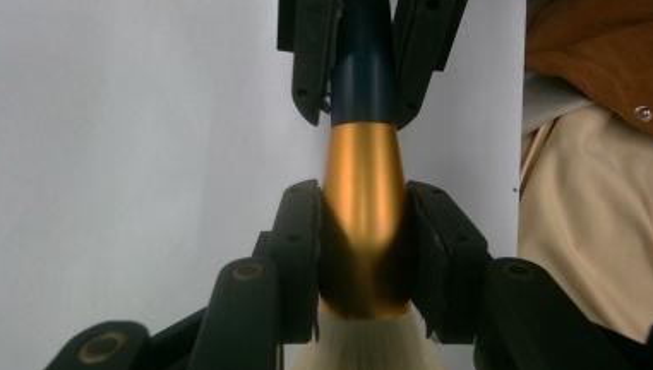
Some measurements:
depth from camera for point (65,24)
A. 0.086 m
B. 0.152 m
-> B. 0.152 m
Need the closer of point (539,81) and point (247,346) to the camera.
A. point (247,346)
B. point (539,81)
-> A. point (247,346)
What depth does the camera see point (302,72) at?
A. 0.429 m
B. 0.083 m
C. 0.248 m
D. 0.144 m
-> B. 0.083 m
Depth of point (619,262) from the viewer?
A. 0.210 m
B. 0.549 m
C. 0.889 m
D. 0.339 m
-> A. 0.210 m
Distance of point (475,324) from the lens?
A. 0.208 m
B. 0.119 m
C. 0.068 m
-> C. 0.068 m
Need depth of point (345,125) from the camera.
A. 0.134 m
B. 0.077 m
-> B. 0.077 m
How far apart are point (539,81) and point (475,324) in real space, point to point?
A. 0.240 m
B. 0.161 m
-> A. 0.240 m
